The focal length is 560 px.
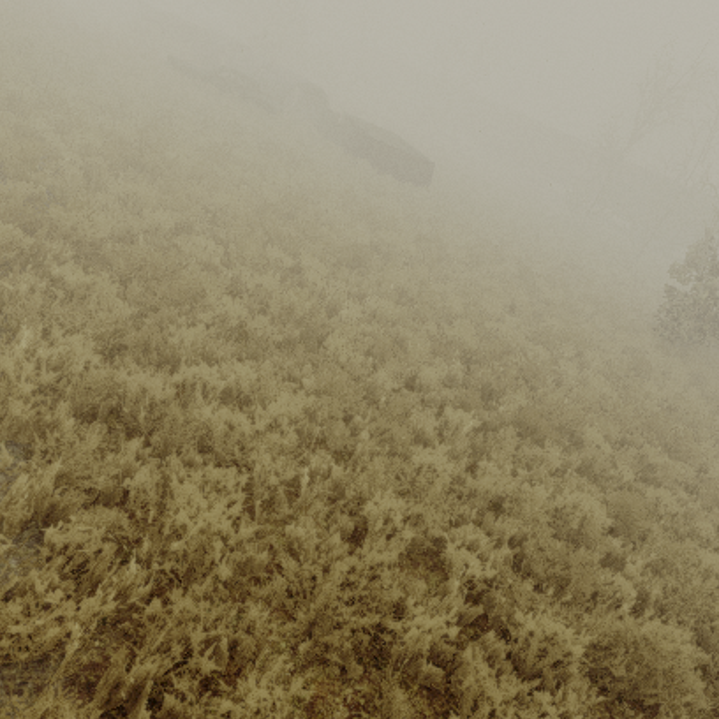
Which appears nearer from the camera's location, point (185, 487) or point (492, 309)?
point (185, 487)

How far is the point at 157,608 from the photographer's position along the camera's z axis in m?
3.61

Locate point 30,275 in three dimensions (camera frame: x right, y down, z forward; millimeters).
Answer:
(-3528, -928, 6687)

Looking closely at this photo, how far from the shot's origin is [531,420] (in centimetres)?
764

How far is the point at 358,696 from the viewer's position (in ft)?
13.8

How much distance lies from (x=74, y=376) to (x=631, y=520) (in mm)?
6426

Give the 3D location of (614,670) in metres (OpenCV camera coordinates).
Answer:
(2.14, 2.60, 4.54)

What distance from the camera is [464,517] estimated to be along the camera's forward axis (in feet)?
20.1

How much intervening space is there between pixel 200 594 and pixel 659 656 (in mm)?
3831

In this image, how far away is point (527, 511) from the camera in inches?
234

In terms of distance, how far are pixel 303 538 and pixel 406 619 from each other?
1.13 metres

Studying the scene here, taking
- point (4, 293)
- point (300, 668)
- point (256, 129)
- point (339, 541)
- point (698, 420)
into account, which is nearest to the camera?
point (300, 668)

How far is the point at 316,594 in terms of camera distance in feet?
14.3

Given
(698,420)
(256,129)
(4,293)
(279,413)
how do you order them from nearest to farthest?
(279,413), (4,293), (698,420), (256,129)

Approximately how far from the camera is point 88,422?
18.7 ft

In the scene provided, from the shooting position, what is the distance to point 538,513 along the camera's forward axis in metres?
6.11

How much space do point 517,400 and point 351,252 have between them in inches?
189

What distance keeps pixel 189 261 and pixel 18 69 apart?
28.2 ft

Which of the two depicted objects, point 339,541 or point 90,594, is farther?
point 339,541

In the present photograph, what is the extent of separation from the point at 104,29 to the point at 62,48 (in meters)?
10.9

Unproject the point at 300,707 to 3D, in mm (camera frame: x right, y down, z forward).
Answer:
(-375, 2382, 4020)

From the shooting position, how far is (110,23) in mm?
29300

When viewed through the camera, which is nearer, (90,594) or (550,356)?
(90,594)
